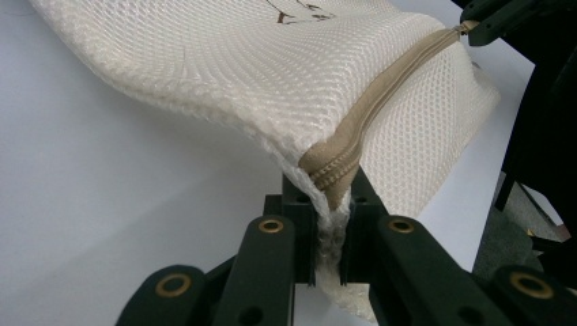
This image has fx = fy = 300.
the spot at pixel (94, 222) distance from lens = 0.094 m
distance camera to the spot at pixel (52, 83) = 0.115 m
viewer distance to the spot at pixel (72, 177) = 0.099 m
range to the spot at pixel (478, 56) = 0.343 m
